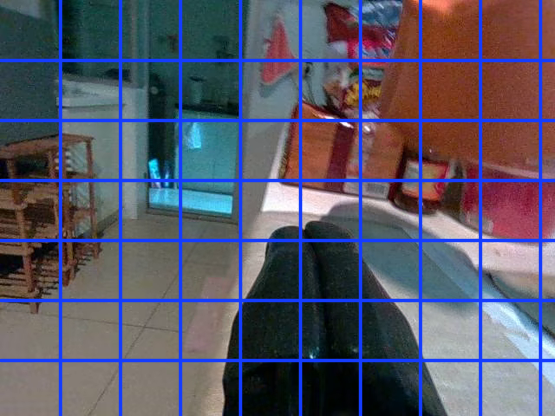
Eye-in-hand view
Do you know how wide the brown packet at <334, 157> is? 10.3cm
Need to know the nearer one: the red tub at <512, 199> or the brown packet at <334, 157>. The red tub
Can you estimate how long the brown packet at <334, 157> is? 16.2cm
